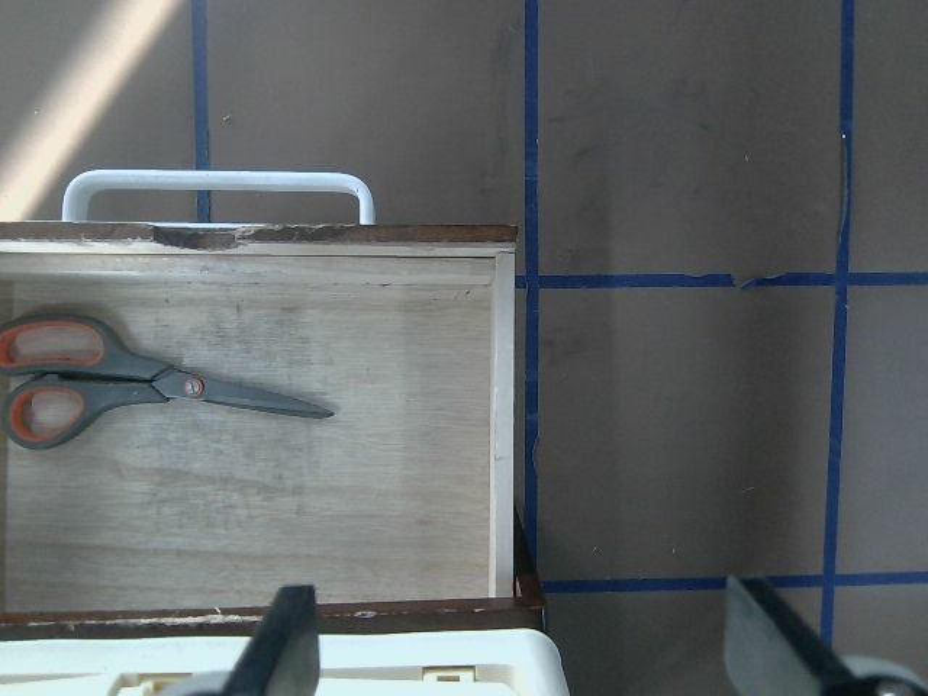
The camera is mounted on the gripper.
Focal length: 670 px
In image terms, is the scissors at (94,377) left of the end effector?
yes

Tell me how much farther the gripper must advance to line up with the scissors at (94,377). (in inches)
8.9 in

